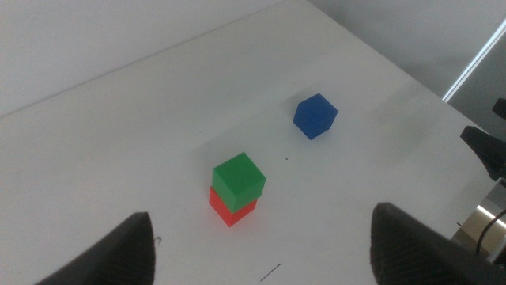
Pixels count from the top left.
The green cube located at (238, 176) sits 45.2cm from the camera.
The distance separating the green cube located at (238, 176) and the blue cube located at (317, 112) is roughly 23.6cm.
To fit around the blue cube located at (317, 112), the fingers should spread 7.1cm.
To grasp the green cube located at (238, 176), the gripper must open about 6.5cm.
